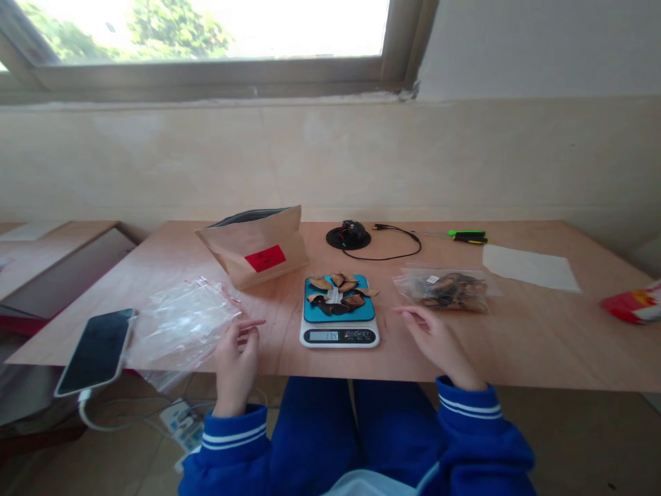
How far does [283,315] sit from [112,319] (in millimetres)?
317

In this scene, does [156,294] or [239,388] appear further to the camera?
[156,294]

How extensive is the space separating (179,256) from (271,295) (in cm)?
30.4

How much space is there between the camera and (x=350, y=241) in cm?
59.0

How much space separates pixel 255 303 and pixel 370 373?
262mm

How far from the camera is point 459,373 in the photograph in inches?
10.50

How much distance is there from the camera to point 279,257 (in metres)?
0.426

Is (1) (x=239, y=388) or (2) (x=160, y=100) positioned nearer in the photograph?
(1) (x=239, y=388)

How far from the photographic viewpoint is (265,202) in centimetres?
64.4

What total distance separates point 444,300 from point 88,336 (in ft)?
2.111

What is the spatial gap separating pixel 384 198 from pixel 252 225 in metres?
0.436

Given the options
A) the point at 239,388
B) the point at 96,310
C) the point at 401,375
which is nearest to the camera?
the point at 239,388

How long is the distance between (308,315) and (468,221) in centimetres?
63.1

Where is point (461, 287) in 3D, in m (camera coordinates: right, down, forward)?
(0.238, 0.097, 0.409)

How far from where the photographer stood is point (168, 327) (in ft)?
1.249

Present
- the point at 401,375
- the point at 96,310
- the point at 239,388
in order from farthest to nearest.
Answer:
the point at 96,310
the point at 401,375
the point at 239,388

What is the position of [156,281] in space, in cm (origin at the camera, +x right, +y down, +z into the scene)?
(-39.7, 10.0, 48.6)

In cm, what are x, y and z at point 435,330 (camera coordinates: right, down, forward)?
(14.4, 15.2, 30.8)

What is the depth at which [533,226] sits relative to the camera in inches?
27.33

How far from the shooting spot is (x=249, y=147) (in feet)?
1.638

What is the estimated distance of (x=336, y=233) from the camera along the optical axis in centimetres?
61.8

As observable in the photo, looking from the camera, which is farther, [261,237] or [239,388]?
[261,237]

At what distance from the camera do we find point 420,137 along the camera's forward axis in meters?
0.498
